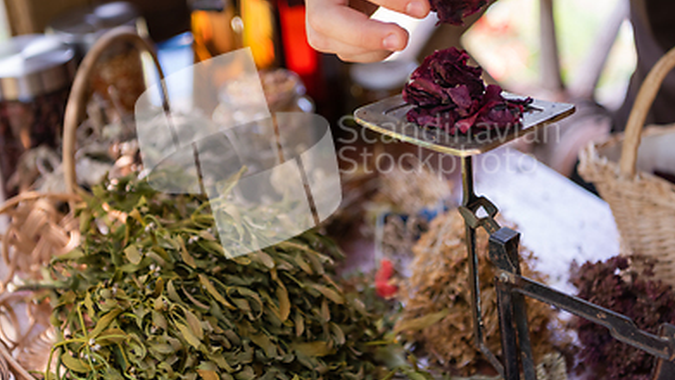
Depth to the metal scale pan, please.
[a] 0.637 m
[b] 1.078 m
-> a
Depth to the pile of red petals at 458,95, please.
[a] 1.963 m
[b] 1.142 m
[c] 3.372 m
[d] 0.665 m
-> d
Depth to the amber liquid bottle at 296,7, please.
[a] 0.194 m
[b] 0.353 m
[c] 1.172 m
[d] 0.644 m
-> c
Depth to the glass jar at 25,97, please.
[a] 2.725 m
[b] 1.669 m
[c] 1.022 m
[d] 4.448 m
-> c
Depth to the spot at pixel 423,291, please.
[a] 0.838 m
[b] 0.462 m
-> a
Depth to the spot at pixel 97,92, please.
[a] 0.607 m
[b] 0.182 m
[c] 1.109 m
[d] 0.332 m
-> c
please estimate depth for the spot at pixel 275,330
[a] 0.761 m
[b] 3.285 m
[c] 1.581 m
-> a
